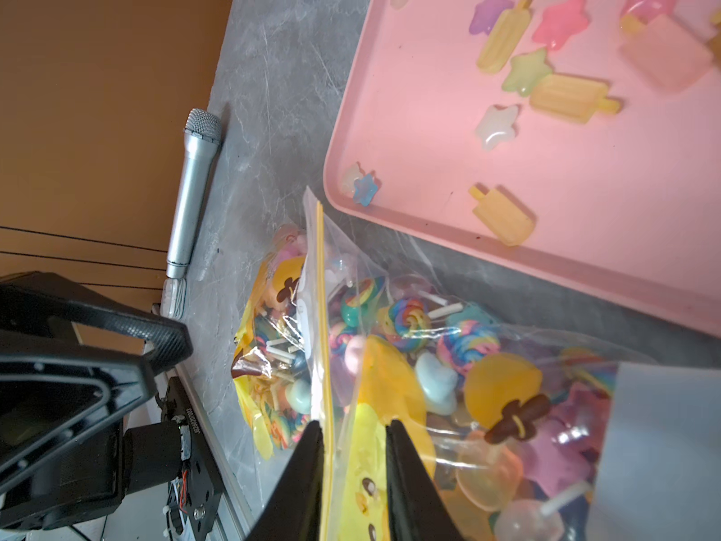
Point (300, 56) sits 31 cm from the camera.
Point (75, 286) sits 14 cm from the camera.
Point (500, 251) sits 15 cm from the camera.
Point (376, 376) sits 15 cm from the camera.
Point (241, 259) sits 35 cm from the camera.
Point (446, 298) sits 15 cm from the camera.
